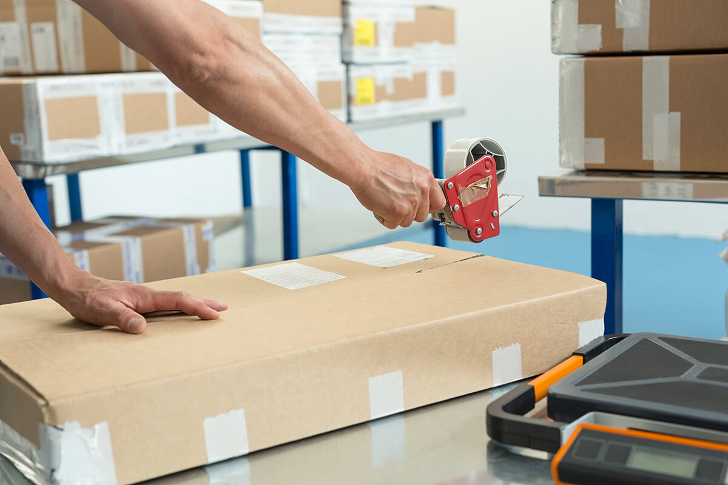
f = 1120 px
the cardboard box at (x=400, y=90) depth estimate: 16 ft.
depth at the surface at (x=144, y=271): 13 ft.
estimated depth of the package on shelf at (x=305, y=48): 14 ft.
the package on shelf at (x=305, y=48) to the cardboard box at (x=400, y=90) dist: 2 ft.
